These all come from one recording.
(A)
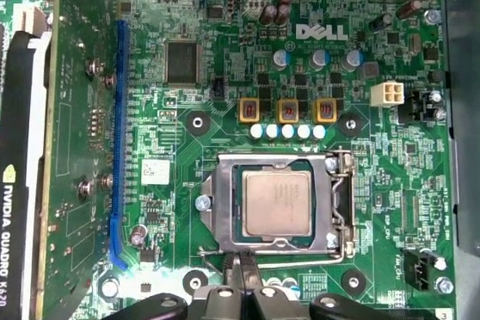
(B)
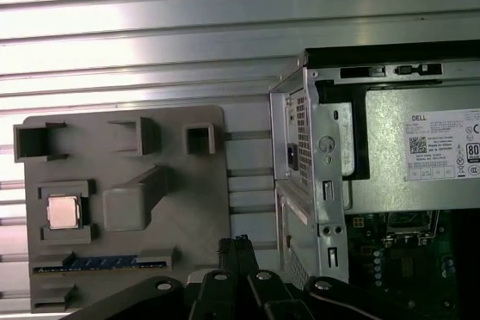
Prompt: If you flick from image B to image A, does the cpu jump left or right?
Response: right

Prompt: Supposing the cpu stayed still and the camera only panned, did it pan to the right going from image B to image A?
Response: no

